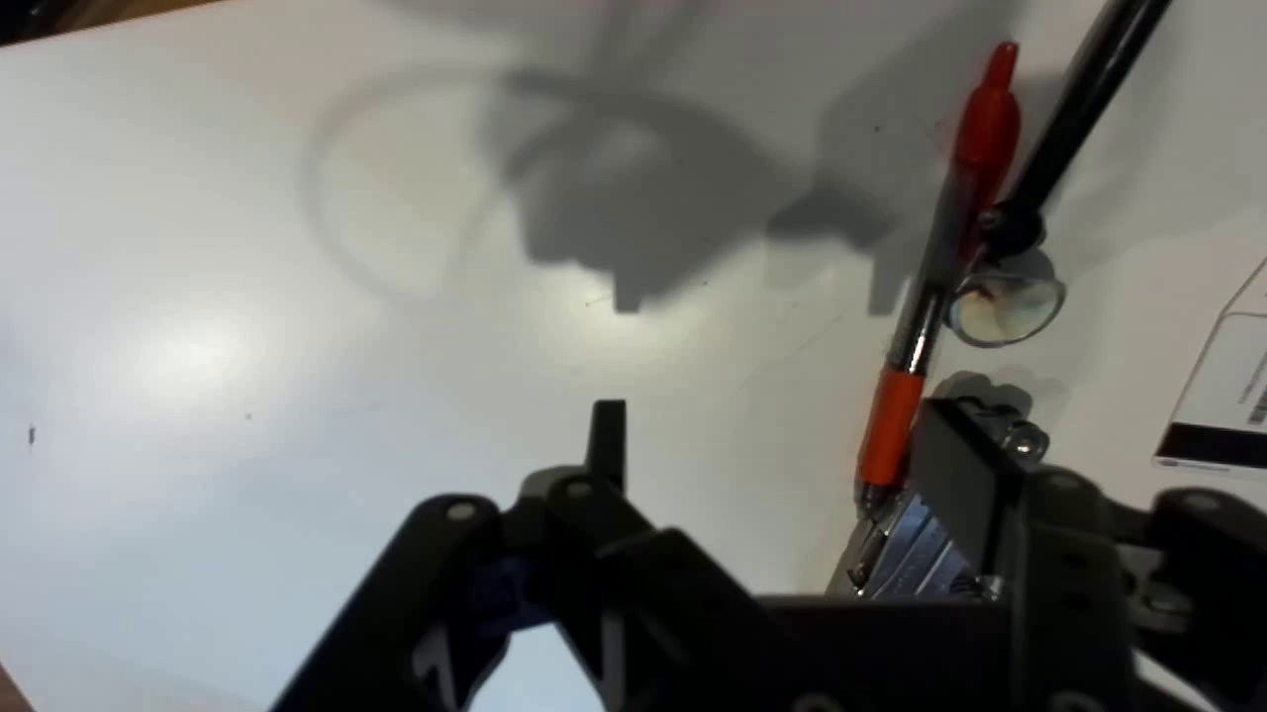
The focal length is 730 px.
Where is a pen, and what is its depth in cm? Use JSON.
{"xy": [992, 112], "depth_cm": 18.7}
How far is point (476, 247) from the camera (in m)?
0.208
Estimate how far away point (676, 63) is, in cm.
18.7
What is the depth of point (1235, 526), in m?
0.108
